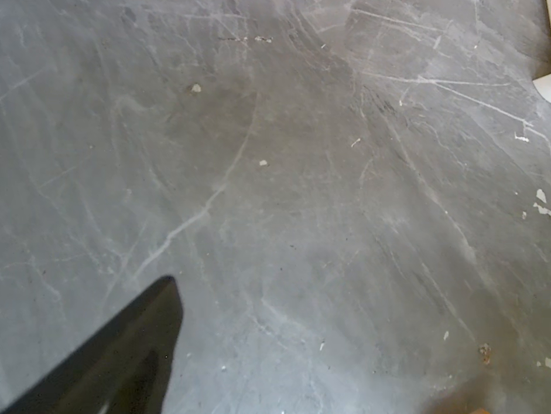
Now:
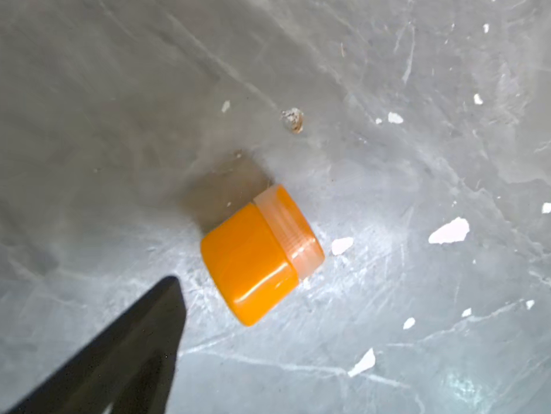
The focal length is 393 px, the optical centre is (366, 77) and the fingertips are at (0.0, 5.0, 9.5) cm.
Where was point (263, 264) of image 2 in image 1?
out of view
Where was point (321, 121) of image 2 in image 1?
[501, 357]
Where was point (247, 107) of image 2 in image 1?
[458, 337]
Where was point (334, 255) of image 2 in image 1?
out of view
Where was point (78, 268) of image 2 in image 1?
out of view
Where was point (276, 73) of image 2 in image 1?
[476, 313]
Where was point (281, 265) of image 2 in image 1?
out of view
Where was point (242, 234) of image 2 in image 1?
out of view
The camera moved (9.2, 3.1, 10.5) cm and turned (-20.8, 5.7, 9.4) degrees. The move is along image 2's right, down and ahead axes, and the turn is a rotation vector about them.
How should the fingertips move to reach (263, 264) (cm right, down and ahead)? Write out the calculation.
Same point in image 1: out of view, so can't triangulate
Depth by eye ≈ 13.1 cm
Right of the camera ≈ -3.5 cm
Down from the camera ≈ 5.8 cm
From the fingertips = (right, down, depth) - fingertips = (-3.5, 5.8, 13.1) - (0.0, 5.0, 9.5) = (-3.5, 0.8, 3.6) cm
Is that point where the fingertips would close? no
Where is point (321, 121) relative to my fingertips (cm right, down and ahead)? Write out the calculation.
Same point in image 1: (501, 357)
Lens distortion: small
Without the rotation = (501, 357) rotated by (20.8, -5.7, -9.4) degrees = (467, 158)
Disparity in x = 467 - 321 = 146 px
Pixels from centre = 467 - 366 = 101 px
Depth = (focal length * move right - pixels from centre * move ahead) / disparity = (393 * 9.2 - 101 * 10.5) / 146 = (3615.6 - 1060.5) / 146 = 2555.1 / 146 = 17.5 cm
Right of the camera ≈ -2.0 cm
Down from the camera ≈ 1.8 cm
From the fingertips = (right, down, depth) - fingertips = (-2.0, 1.8, 17.5) - (0.0, 5.0, 9.5) = (-2.0, -3.2, 8.0) cm
Is that point where the fingertips would close? no
